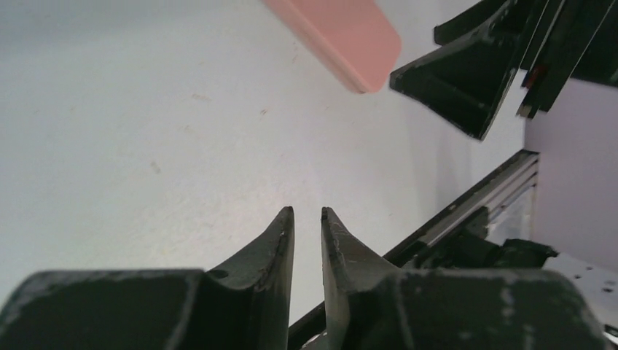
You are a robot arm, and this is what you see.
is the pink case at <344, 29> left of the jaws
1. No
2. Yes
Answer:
1
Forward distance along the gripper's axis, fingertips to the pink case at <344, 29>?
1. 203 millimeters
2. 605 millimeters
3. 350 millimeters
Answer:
1
